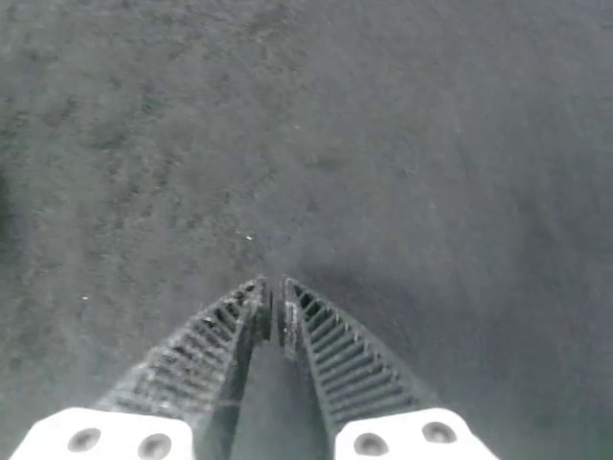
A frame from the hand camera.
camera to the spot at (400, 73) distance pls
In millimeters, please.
161 mm
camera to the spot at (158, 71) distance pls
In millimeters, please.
158 mm
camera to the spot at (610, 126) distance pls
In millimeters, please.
160 mm
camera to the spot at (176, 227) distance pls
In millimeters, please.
148 mm
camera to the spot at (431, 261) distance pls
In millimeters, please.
149 mm
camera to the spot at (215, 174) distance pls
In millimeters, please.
152 mm
